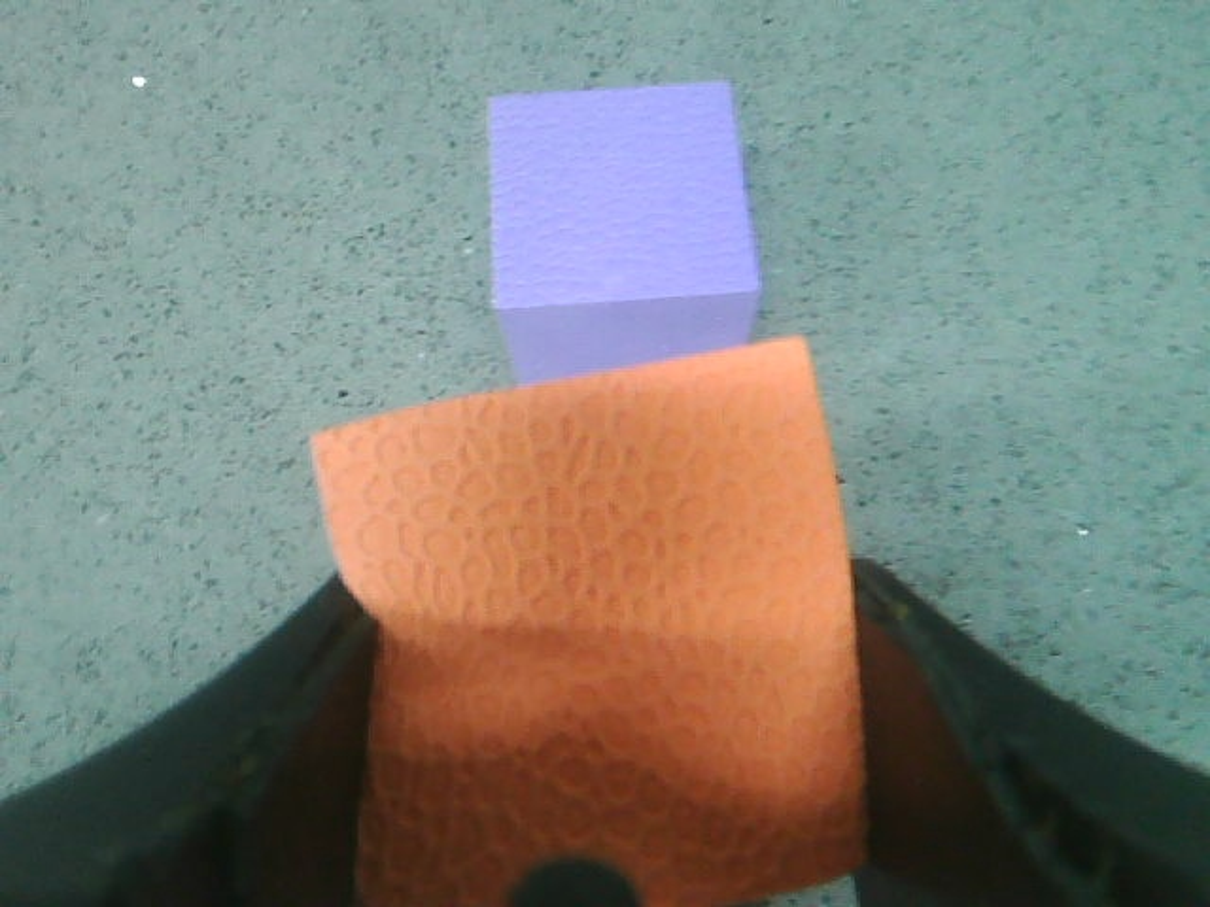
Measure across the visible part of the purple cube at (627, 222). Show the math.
Physical span ≈ 6.0 cm
Edge pixels: (492, 243), (747, 205)
Span in pixels = sqrt((747 - 492)^2 + (243 - 205)^2) = 258 px
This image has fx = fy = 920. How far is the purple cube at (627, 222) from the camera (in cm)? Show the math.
Depth = focal length * physical span / span in pixels = 920 * 6.0 / 258 = 21.4 cm
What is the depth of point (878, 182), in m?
0.290
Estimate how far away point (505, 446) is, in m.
0.103
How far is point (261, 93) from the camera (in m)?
0.311
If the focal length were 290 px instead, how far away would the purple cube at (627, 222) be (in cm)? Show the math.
Depth = focal length * physical span / span in pixels = 290 * 6.0 / 258 = 6.7 cm
